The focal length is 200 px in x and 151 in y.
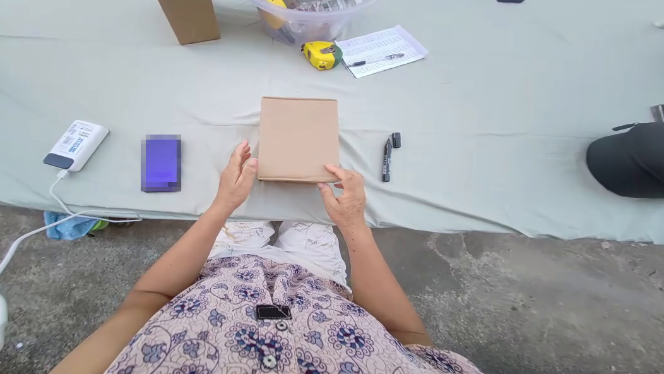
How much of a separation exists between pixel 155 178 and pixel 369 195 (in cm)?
47.7

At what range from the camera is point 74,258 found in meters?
0.626

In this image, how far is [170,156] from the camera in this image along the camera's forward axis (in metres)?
0.352

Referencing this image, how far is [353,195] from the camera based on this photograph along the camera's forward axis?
359 millimetres

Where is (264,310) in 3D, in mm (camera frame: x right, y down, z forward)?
(-75, 179, 226)

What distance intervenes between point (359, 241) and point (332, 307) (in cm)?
13.0

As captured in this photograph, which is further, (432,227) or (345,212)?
(432,227)

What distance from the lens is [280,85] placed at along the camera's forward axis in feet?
1.548

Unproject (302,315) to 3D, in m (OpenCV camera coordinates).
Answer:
(-0.035, 0.186, 0.239)

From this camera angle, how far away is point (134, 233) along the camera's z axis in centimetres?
71.5

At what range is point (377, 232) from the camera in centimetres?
99.7

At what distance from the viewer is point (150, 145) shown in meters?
0.350

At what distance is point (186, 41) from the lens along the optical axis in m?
0.388

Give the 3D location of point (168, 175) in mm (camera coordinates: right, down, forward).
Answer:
(-340, -27, 353)

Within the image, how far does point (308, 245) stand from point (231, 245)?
169 millimetres

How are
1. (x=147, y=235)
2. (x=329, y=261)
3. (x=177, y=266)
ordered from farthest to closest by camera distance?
(x=147, y=235) → (x=329, y=261) → (x=177, y=266)

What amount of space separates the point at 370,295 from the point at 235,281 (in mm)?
208

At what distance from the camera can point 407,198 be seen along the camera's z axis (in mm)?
531

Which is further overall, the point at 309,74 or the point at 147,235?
the point at 147,235

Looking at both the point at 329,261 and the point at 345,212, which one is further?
the point at 329,261

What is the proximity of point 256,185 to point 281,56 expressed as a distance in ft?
1.482

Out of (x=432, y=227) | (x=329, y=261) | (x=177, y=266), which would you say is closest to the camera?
(x=177, y=266)

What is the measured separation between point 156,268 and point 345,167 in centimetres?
43.1
